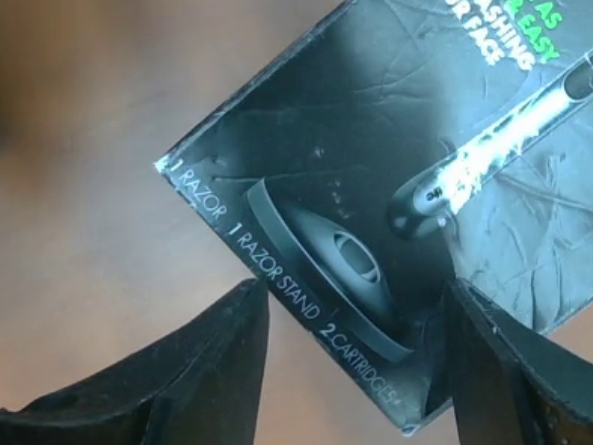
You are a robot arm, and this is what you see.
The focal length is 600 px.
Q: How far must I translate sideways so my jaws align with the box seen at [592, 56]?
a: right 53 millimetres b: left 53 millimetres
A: a
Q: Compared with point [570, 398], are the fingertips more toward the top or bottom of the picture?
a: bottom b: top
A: b
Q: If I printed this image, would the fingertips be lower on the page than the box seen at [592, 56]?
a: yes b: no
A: a
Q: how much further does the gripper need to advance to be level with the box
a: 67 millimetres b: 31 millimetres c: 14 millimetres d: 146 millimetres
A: b
